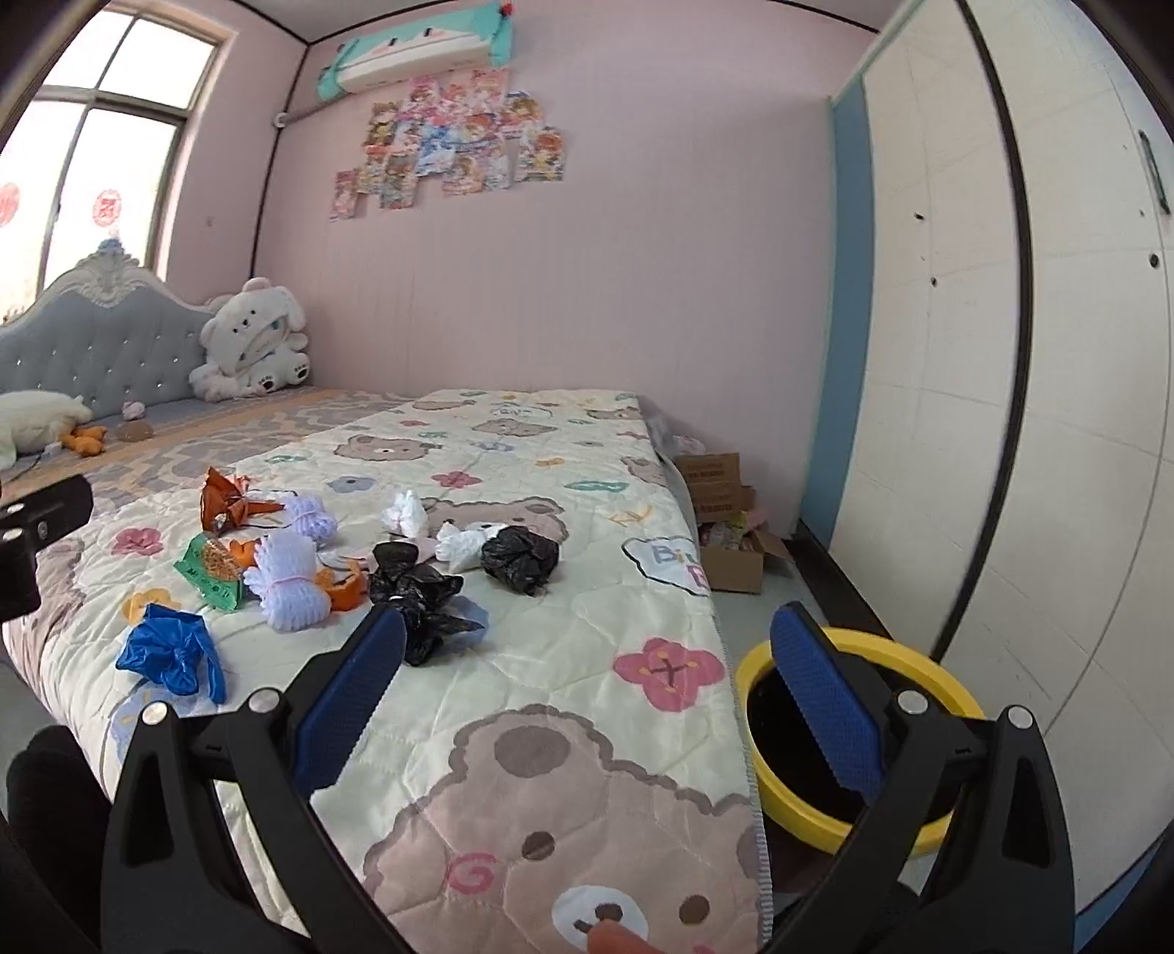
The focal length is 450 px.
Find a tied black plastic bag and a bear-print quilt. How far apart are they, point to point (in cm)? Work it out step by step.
Tied black plastic bag: at (519, 558), depth: about 38.4 cm
Bear-print quilt: at (548, 780), depth: about 20.0 cm
Difference across the image: about 9.9 cm
Depth difference = 38.4 - 20.0 = 18.4 cm
Distance = sqrt(difference across the image^2 + depth difference^2) = sqrt(9.9^2 + 18.4^2) = 20.9 cm
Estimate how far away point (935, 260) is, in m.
0.822
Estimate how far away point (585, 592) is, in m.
0.413
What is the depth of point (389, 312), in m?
1.858
